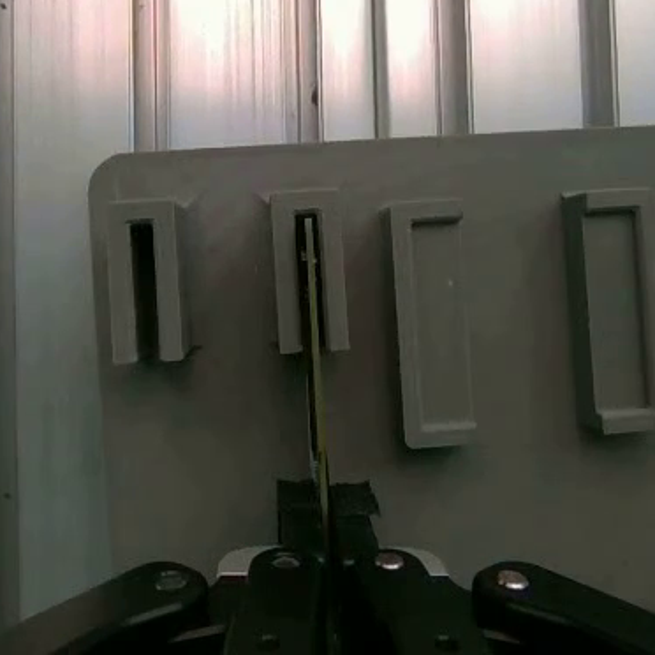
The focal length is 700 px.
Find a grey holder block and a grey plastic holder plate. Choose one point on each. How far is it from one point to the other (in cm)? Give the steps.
Grey holder block: pixel (615, 275), depth: about 17.1 cm
Grey plastic holder plate: pixel (638, 515), depth: about 17.5 cm
Offset across the image: about 6.2 cm
Depth offset = 17.5 - 17.1 = 0.4 cm
Total distance = sqrt(offset across the image^2 + depth offset^2) = sqrt(6.2^2 + 0.4^2) = 6.2 cm
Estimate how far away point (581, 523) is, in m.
0.175
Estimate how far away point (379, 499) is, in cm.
17.2
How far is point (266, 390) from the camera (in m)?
0.173
